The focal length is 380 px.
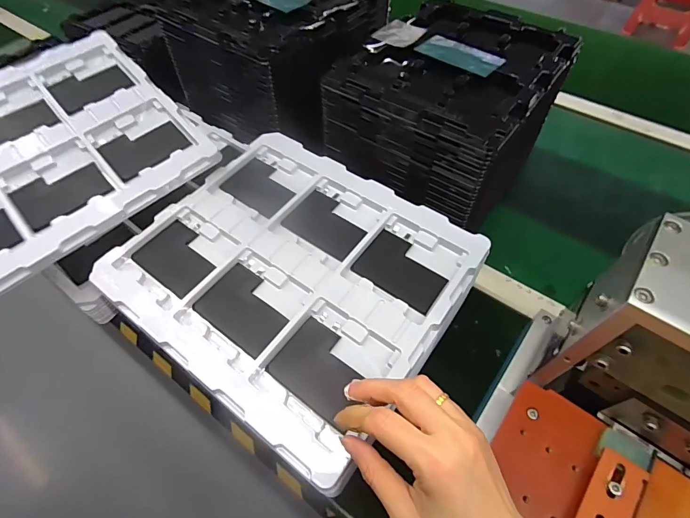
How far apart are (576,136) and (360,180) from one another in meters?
0.480

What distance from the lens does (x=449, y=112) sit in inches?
15.30

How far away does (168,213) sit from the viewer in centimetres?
42.6

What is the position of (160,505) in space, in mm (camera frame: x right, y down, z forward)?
(-350, 466, 714)

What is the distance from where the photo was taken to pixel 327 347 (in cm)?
34.2

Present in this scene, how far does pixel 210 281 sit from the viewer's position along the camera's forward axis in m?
0.377

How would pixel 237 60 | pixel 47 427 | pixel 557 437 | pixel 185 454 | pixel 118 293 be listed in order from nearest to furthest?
pixel 557 437 < pixel 118 293 < pixel 237 60 < pixel 47 427 < pixel 185 454

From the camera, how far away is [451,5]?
548mm

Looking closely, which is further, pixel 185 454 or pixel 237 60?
pixel 185 454

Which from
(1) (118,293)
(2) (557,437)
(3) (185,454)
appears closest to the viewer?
(2) (557,437)

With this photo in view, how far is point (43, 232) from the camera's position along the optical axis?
1.272 feet

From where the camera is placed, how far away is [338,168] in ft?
1.506

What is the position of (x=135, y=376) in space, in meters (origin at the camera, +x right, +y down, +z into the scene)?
(-0.392, 0.221, 0.704)

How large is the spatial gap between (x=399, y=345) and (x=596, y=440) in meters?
0.161

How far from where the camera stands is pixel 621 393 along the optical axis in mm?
273

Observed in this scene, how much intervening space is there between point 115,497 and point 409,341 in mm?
665

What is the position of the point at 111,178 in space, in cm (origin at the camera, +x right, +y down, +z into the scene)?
(-26.2, -9.0, 42.3)

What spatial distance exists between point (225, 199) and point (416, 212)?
0.222 meters

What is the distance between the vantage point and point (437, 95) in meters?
0.421

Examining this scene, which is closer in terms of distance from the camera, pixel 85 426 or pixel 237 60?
pixel 237 60

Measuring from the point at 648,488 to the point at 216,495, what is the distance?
2.541 ft

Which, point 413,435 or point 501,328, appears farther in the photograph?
point 501,328

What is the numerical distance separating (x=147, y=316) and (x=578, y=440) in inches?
14.92
